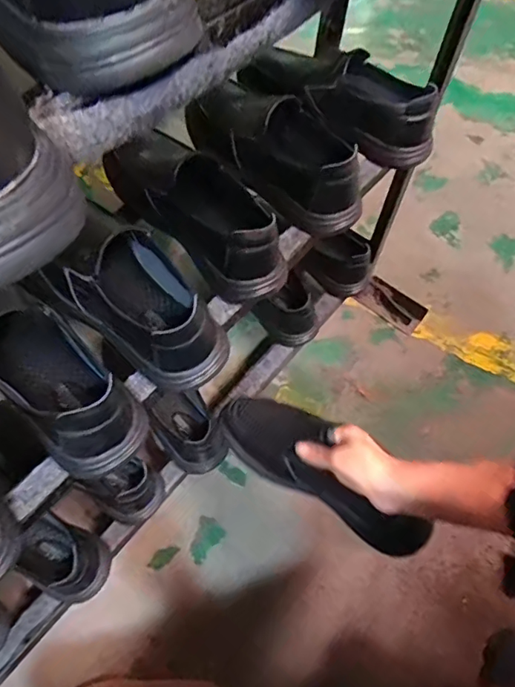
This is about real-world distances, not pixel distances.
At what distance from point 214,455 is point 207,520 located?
143 mm

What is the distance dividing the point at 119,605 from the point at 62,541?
15.2 centimetres

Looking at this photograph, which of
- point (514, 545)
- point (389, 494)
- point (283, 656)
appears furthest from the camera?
point (283, 656)

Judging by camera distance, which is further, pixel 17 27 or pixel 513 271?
pixel 513 271

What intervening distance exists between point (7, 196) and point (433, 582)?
2.690 feet

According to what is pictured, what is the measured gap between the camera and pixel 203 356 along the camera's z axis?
0.461m

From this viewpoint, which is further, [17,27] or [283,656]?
[283,656]

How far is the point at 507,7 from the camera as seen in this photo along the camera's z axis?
1.659 m

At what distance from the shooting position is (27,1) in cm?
21.5

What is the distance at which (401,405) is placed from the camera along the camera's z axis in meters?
0.949

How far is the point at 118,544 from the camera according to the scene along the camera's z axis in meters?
0.695

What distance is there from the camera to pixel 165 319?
507 millimetres

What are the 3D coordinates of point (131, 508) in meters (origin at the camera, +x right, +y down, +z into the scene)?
(-0.173, 0.227, 0.715)

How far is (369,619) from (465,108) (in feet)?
4.215

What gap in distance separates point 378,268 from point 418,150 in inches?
18.60

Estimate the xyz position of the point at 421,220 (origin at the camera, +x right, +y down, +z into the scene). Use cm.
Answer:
(37.1, -27.9, 117.8)

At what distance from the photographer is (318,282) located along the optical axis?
92.8cm

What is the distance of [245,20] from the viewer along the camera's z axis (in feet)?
0.940

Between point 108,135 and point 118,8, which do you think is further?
point 108,135

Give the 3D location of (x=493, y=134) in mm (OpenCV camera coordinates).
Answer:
(617, -545, 1356)

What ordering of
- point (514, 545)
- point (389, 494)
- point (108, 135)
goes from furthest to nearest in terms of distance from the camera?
point (389, 494)
point (514, 545)
point (108, 135)

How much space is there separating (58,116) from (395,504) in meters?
0.419

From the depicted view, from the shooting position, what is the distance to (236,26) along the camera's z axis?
284mm
